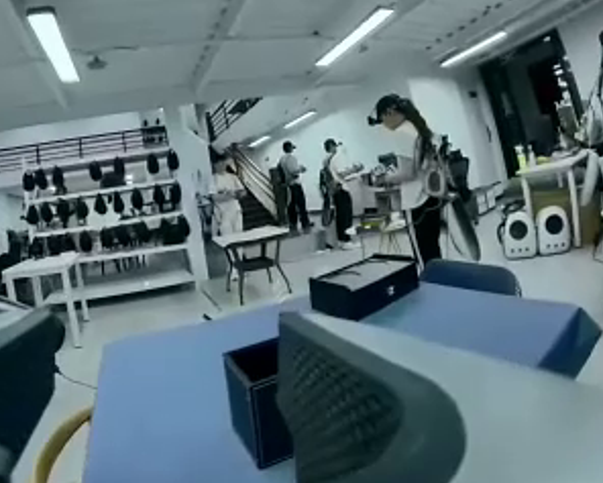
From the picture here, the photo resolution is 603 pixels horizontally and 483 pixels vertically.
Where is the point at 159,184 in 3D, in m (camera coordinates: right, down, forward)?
(-1.605, -0.622, 3.284)

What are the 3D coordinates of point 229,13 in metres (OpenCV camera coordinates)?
(-0.502, -2.061, 2.291)

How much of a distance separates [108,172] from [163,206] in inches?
30.99

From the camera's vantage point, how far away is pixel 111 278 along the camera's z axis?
3628 mm

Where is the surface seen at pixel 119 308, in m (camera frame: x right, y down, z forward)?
(-1.922, 0.856, 3.082)

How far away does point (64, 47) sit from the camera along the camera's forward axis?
4.837ft

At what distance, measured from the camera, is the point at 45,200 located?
257.1cm

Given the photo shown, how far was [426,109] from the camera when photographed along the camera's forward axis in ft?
15.605

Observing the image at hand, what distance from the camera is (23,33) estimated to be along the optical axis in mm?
1223

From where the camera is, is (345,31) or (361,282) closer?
(361,282)

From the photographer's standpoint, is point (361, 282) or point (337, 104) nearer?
point (361, 282)

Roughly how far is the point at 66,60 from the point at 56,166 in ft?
4.781

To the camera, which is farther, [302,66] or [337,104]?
[337,104]

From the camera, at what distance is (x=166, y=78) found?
10.883 ft

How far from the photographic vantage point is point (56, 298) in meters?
2.783

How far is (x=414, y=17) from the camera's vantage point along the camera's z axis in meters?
3.504

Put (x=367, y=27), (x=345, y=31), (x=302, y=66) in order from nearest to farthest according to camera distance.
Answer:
(x=367, y=27)
(x=345, y=31)
(x=302, y=66)

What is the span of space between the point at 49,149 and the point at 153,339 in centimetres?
404.2

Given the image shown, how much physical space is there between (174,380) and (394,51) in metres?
5.360

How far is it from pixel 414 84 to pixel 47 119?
5451 mm

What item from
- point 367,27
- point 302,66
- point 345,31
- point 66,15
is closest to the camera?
point 66,15

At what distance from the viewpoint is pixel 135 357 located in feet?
1.988

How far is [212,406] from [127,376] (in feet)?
0.665
